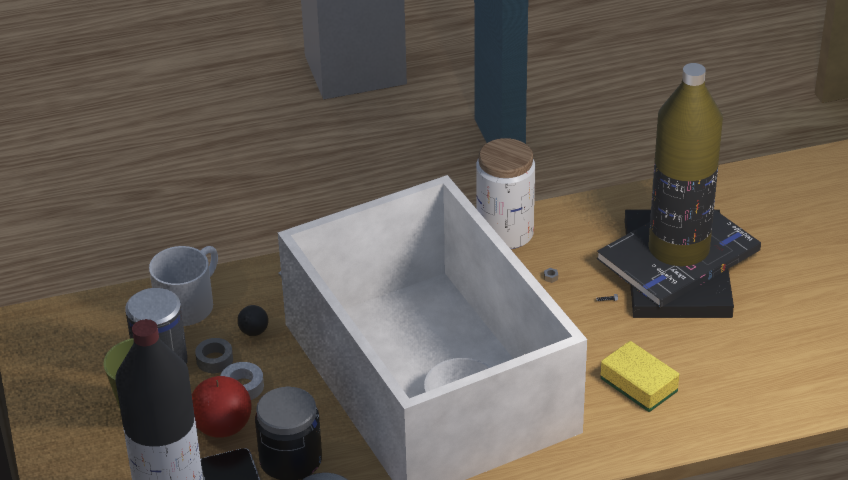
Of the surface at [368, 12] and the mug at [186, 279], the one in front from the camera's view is the mug at [186, 279].
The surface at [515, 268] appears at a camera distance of 2.61 meters.
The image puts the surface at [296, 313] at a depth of 2.72 meters.
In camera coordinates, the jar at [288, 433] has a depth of 2.50 meters.
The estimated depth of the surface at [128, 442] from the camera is 2.42 meters.
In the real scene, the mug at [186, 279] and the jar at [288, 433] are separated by 0.42 meters, point to point.
